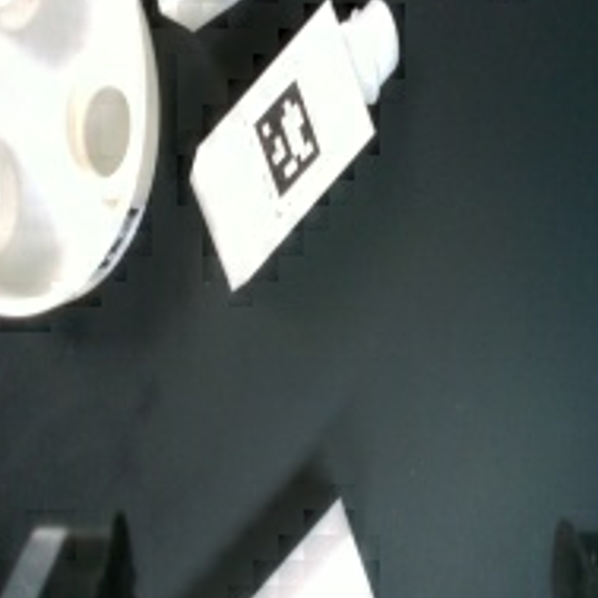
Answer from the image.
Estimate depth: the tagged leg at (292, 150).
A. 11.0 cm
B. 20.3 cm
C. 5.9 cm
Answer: B.
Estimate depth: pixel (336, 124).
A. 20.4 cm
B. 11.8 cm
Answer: A.
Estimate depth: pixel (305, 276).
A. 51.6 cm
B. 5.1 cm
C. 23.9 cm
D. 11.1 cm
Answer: C.
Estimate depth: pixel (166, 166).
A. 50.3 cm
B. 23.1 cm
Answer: B.
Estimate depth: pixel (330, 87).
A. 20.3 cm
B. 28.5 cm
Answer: A.
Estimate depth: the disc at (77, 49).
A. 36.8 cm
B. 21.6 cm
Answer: B.
